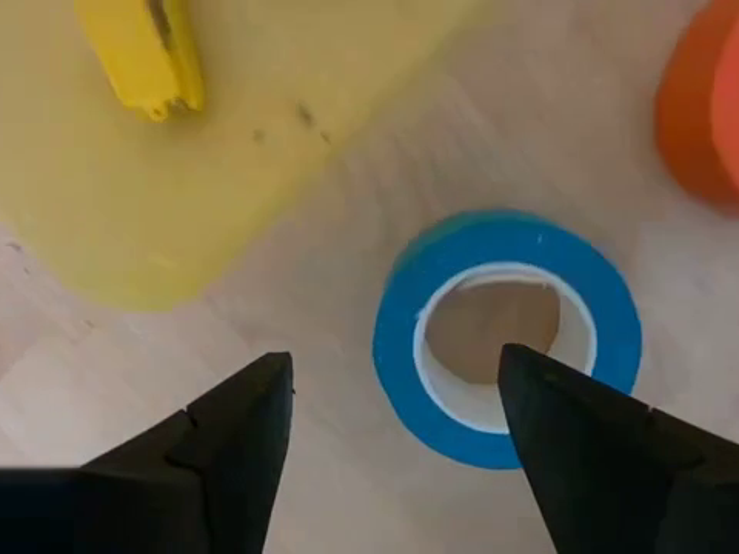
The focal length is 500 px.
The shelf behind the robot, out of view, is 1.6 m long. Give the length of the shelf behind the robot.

1.6 m

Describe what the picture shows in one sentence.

Two black gripper fingers hover over a pale wooden surface with a blue roll of tape, a yellow object on a yellow sheet or board, and part of a rounded orange-red object.

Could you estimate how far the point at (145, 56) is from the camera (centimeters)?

11.4

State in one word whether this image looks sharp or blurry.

Blurry

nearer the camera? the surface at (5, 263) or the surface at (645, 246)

surface at (645, 246)

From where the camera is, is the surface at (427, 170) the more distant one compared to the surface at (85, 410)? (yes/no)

No.

